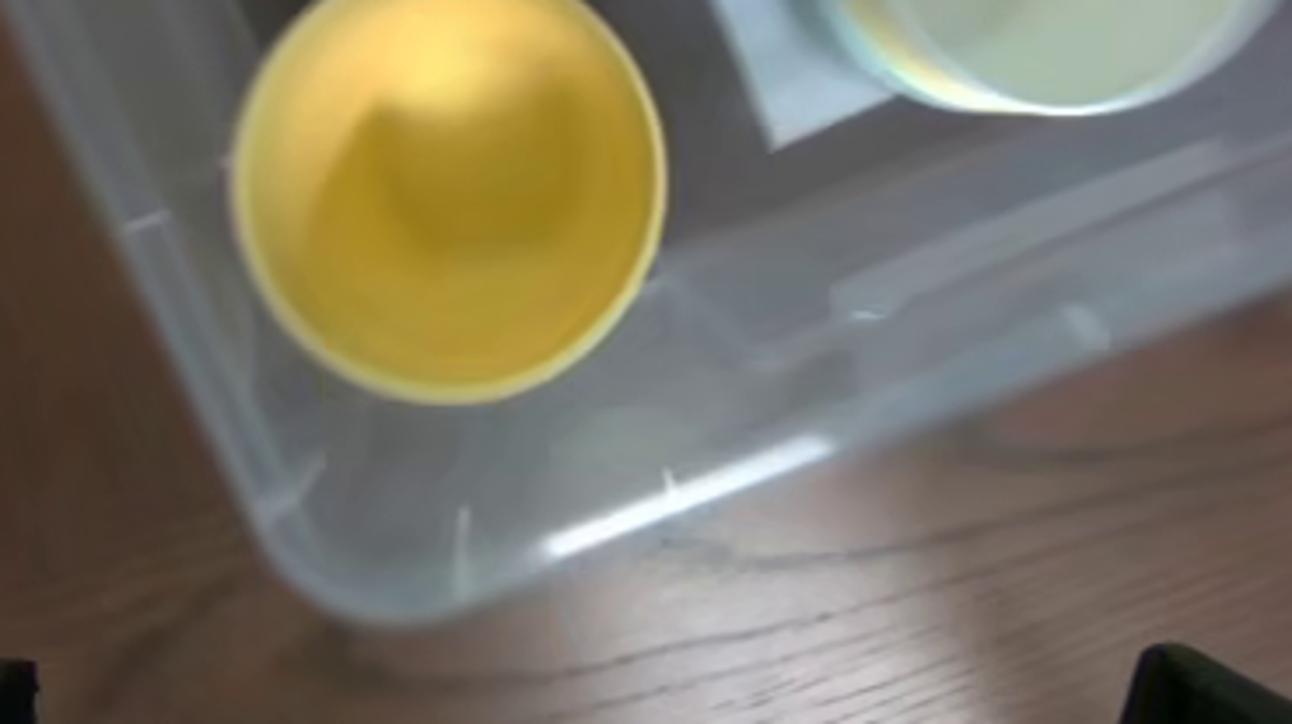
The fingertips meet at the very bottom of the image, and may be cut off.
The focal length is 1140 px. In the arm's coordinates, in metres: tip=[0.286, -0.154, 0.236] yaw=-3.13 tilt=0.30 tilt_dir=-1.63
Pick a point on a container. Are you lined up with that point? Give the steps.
Container: pixel (919, 257)
Spot straight below the gripper: (536, 400)
Error right in the image: about 0.112 m
Error up in the image: about 0.014 m
Image right, in the arm's axes = (cos(yaw), sin(yaw)) = (cos(-3.13), sin(-3.13)) = (-1.000, -0.012)
Image up, in the arm's axes = (-sin(yaw), cos(yaw)) = (0.012, -1.000)
Move = error right * image right + error up * image up = 0.112 * (-1.000, -0.012) + 0.014 * (0.012, -1.000) = (-0.112, -0.015) m
New position = tip + move = (0.286, -0.154) + (-0.112, -0.015) = (0.174, -0.169) m
Length of the move = sqrt((-0.112)^2 + (-0.015)^2) = 0.113 m
Lined up (within 0.02 m)? 0.113 >= 0.02, so no
